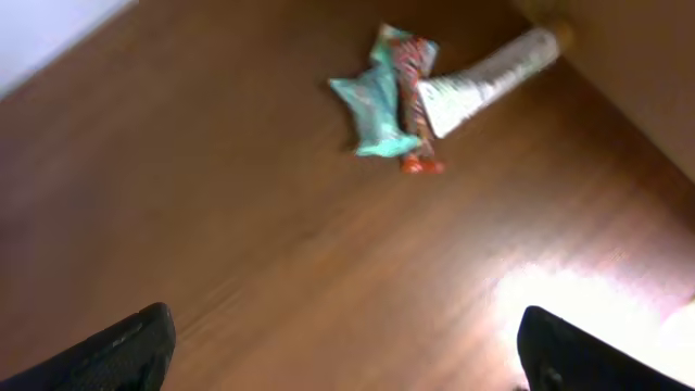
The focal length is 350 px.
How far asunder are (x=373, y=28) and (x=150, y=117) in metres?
0.337

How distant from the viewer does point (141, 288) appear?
44.4 centimetres

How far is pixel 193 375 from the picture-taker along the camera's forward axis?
0.429 m

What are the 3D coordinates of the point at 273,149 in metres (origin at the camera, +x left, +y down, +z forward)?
(0.096, -0.061, 0.476)

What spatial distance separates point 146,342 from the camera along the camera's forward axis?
83 millimetres

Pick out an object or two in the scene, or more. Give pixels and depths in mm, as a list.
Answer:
- teal packet (371,103): 438 mm
- red wrapper (413,91): 456 mm
- white tube (485,76): 465 mm

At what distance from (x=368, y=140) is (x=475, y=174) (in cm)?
15.3

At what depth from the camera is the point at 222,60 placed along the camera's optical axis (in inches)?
19.53

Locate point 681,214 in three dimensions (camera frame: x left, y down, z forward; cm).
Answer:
(-45.6, 2.8, 47.2)

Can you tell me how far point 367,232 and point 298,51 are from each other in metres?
0.274

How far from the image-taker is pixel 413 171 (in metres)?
0.472

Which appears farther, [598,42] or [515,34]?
[515,34]

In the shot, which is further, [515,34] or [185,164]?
[515,34]

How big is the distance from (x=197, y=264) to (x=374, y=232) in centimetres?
23.1

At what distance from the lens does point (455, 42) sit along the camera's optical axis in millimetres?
508

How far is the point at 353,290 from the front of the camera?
44.7cm

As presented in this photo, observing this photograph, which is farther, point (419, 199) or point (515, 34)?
point (515, 34)

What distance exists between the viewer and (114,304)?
44.1 centimetres
